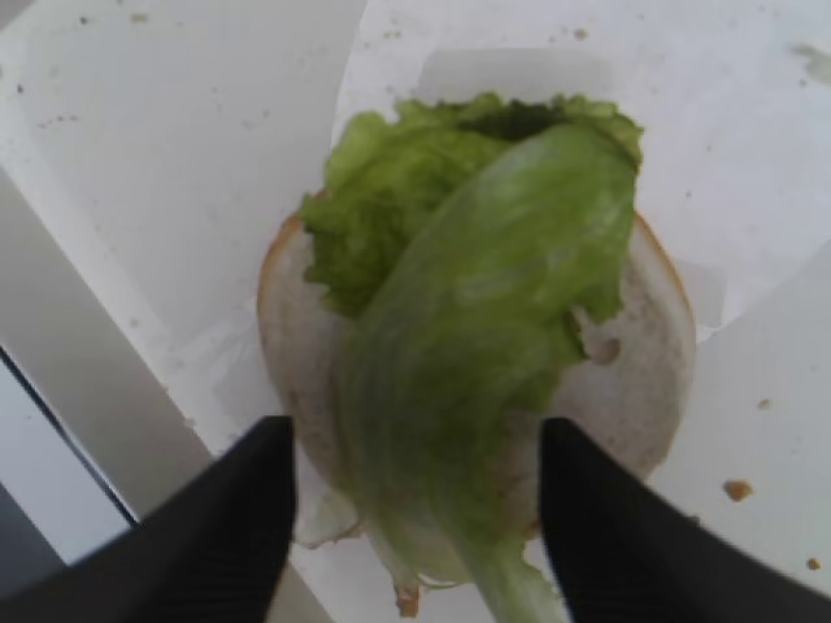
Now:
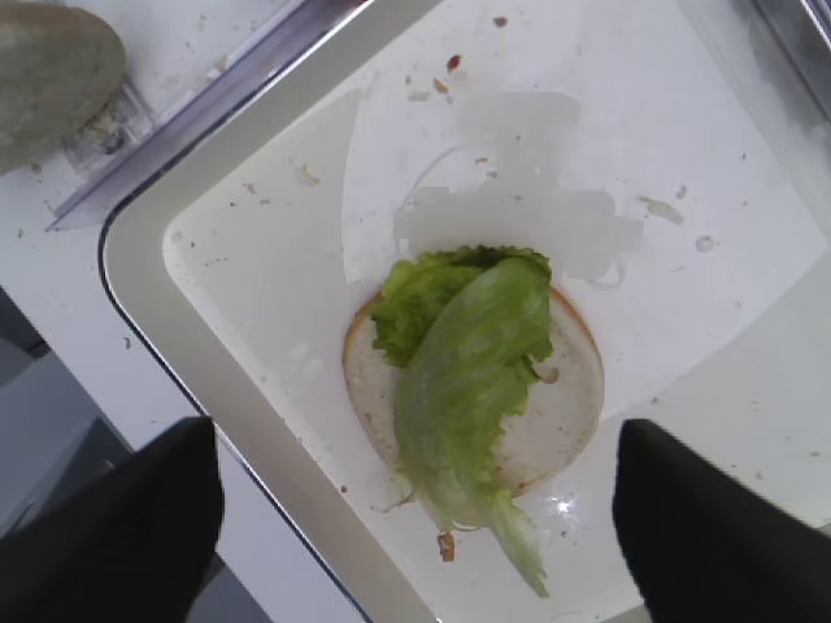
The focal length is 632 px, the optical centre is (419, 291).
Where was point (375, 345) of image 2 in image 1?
[310, 277]
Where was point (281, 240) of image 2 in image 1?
[165, 90]
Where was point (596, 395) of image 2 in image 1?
[680, 390]
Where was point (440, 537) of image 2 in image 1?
[398, 586]
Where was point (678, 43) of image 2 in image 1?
out of view
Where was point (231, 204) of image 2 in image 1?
[82, 20]
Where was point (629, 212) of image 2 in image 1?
[773, 71]
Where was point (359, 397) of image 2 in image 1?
[280, 364]
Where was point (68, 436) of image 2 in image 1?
out of view
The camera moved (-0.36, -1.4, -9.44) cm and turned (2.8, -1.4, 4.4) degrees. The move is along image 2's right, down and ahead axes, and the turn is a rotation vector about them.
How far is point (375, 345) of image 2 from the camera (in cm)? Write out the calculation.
Match in image 1: (310, 277)
Lens distortion: small
Without the rotation = (310, 277) rotated by (-2.8, 1.4, -4.4) degrees = (326, 316)
Shift in x = 326 - 375 = -49 px
Pixels from centre = 326 - 419 = -93 px
Depth = (focal length × move right - pixels from centre × move ahead) / shift = (632 × (-0.36) - (-93) × (-9.44)) / (-49) = (-227.52 - 877.92) / (-49) = -1105.44 / (-49) = 22.6 cm
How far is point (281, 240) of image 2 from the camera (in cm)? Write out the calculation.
Match in image 1: (165, 90)
Lens distortion: small
Without the rotation = (165, 90) rotated by (-2.8, 1.4, -4.4) degrees = (173, 144)
Shift in x = 173 - 281 = -108 px
Pixels from centre = 173 - 419 = -246 px
Depth = (focal length × move right - pixels from centre × move ahead) / shift = (632 × (-0.36) - (-246) × (-9.44)) / (-108) = (-227.52 - 2322.24) / (-108) = -2549.76 / (-108) = 23.6 cm
